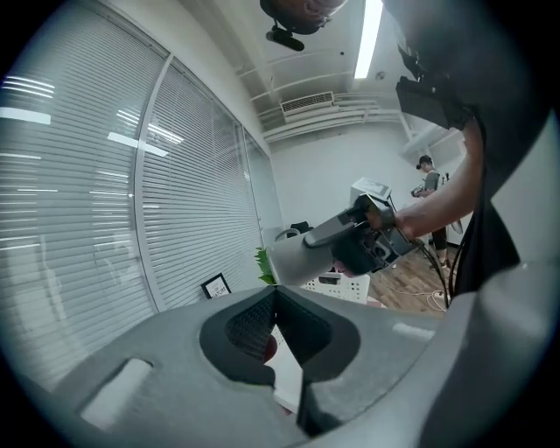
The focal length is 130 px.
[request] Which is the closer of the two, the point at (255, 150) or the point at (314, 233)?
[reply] Should be the point at (314, 233).
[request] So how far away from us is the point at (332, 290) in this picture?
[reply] It's 1.3 feet away.
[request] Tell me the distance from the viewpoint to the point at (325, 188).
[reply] 8.1 feet from the camera.
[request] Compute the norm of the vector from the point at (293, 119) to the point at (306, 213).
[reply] Close to 5.9 feet.
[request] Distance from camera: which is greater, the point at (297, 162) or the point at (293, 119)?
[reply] The point at (297, 162) sits farther back.
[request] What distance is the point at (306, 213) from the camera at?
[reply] 8.4 feet, roughly.
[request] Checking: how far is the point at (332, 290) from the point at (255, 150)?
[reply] I get 6.3 feet.
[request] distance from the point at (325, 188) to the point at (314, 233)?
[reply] About 8.3 feet apart.
